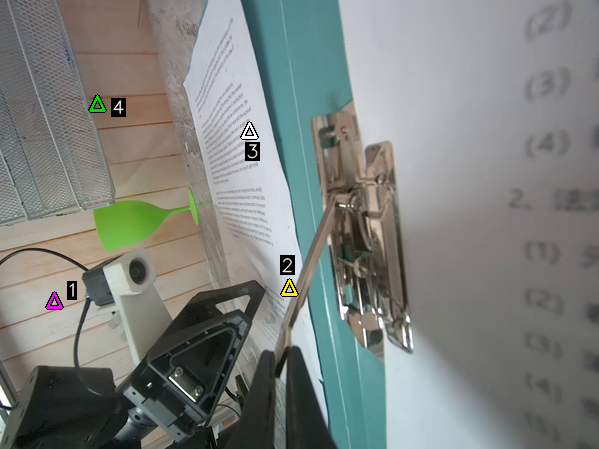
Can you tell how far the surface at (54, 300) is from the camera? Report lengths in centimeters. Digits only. 47.9
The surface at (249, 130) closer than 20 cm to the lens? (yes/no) Yes.
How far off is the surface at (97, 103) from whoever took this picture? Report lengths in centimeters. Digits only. 45.2
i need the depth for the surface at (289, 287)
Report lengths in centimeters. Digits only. 17.6
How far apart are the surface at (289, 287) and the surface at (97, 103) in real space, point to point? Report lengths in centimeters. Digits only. 54.6
